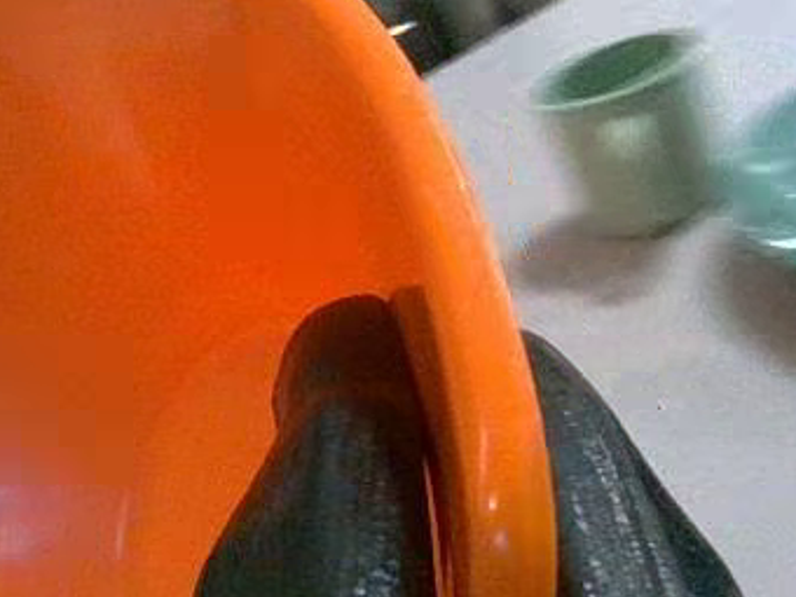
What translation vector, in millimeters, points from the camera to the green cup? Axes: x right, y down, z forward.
(123, -76, 432)
